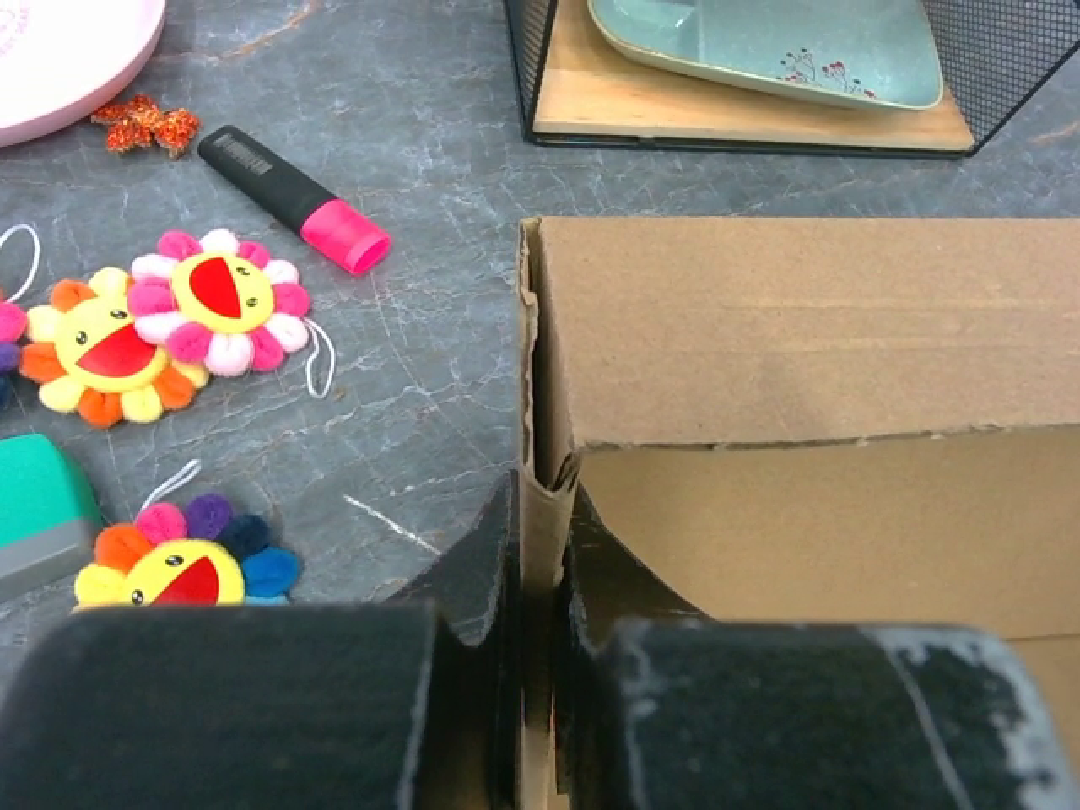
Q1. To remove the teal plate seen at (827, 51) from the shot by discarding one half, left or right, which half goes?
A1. right

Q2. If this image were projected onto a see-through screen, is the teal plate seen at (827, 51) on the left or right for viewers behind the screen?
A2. left

